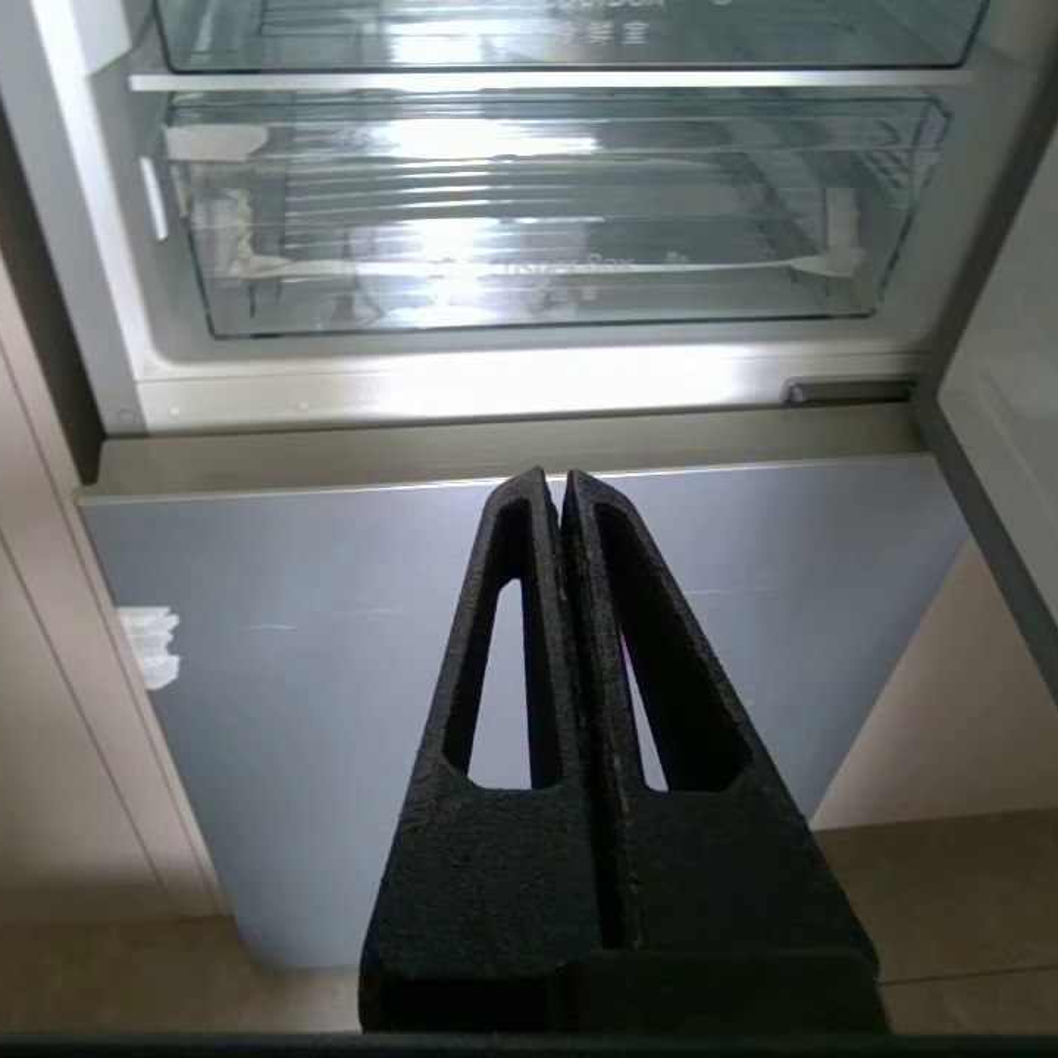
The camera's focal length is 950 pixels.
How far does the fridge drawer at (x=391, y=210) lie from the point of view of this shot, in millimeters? 566 mm
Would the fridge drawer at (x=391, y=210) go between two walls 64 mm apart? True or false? false
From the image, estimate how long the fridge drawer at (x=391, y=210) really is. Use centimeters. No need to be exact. 44 cm
